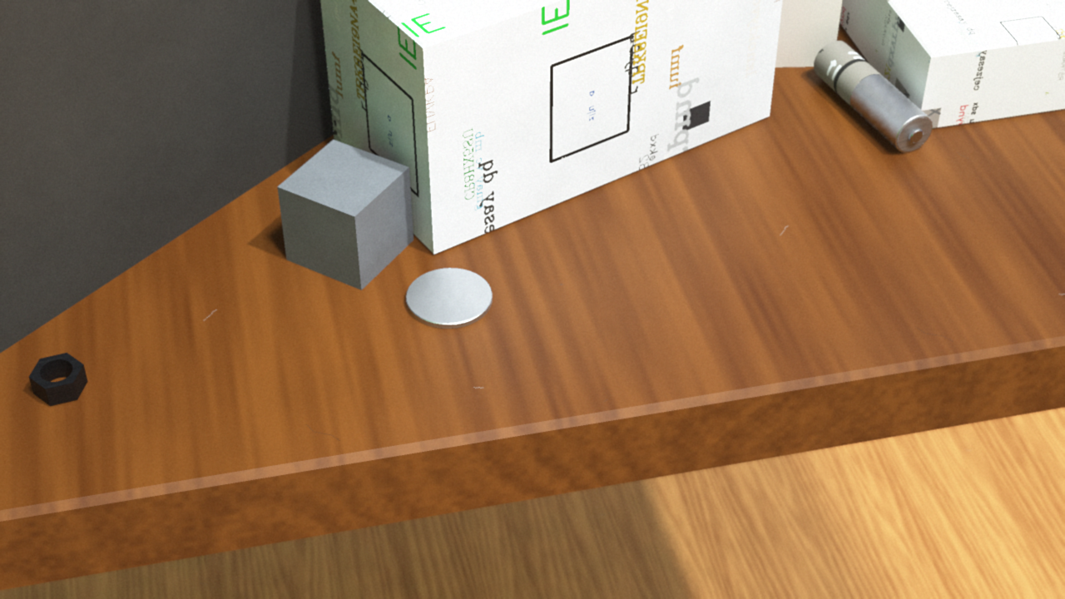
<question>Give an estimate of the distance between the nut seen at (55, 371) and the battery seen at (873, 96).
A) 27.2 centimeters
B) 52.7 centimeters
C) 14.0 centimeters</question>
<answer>A) 27.2 centimeters</answer>
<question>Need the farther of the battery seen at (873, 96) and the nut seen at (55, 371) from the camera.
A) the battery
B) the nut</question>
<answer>A) the battery</answer>
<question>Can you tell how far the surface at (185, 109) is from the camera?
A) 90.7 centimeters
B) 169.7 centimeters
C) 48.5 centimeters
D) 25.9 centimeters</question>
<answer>C) 48.5 centimeters</answer>
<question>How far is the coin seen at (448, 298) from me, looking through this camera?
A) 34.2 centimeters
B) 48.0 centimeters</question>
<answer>B) 48.0 centimeters</answer>
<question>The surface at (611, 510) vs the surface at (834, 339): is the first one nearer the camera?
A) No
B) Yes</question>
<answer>A) No</answer>
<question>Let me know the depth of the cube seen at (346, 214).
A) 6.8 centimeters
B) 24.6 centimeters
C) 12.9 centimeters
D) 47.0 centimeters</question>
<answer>D) 47.0 centimeters</answer>
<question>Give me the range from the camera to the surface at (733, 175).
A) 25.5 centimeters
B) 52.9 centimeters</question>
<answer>B) 52.9 centimeters</answer>
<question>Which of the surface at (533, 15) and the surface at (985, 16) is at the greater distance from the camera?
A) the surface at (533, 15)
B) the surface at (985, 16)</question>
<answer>B) the surface at (985, 16)</answer>
